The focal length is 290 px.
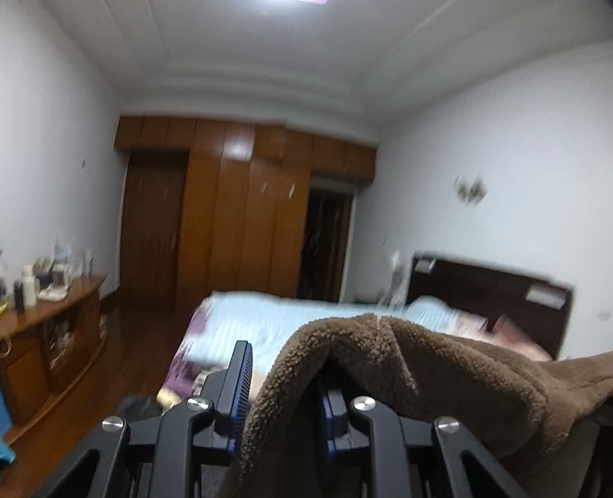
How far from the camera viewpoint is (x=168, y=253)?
3.609 metres

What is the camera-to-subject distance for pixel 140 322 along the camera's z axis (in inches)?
112.50

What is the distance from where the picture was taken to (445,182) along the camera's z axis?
250.0 cm

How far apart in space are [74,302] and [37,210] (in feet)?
2.933

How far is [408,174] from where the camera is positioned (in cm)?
309.9

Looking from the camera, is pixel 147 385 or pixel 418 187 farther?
pixel 418 187

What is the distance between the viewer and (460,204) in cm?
229.1

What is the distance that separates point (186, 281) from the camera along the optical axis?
10.645ft

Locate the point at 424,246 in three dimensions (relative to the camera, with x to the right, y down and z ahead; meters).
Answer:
(1.192, -0.041, 2.716)

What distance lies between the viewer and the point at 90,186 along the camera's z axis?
7.955ft

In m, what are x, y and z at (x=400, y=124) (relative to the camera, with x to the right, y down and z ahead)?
(1.227, -1.610, 3.305)

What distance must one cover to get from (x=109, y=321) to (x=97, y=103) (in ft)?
8.290

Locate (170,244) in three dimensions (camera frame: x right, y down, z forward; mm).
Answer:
(-1859, -89, 3615)

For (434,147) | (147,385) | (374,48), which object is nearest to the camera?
(147,385)

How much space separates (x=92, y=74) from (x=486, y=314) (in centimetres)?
416.6

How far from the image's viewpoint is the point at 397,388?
92mm

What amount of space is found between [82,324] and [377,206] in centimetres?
356.0

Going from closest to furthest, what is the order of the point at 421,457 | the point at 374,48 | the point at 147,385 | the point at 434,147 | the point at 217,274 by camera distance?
the point at 421,457
the point at 147,385
the point at 374,48
the point at 434,147
the point at 217,274

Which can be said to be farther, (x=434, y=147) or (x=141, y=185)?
(x=141, y=185)

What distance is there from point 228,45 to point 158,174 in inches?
82.78

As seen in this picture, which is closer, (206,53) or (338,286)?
(206,53)

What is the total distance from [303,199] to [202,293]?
5.643ft

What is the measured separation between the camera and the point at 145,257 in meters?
3.538
